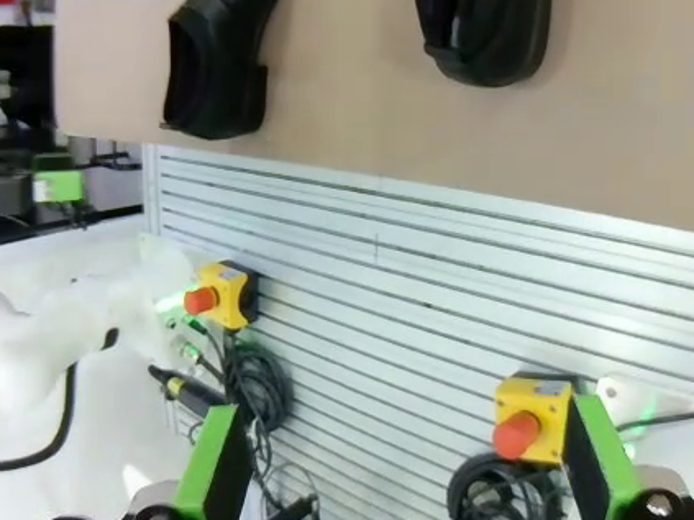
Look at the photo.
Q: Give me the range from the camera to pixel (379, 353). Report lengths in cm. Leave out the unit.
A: 75.3
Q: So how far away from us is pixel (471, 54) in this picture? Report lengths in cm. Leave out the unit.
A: 36.6
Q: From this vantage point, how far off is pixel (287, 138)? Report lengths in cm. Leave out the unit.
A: 58.1
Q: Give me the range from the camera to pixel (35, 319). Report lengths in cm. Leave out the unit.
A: 75.7
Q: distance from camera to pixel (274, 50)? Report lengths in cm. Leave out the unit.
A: 56.8
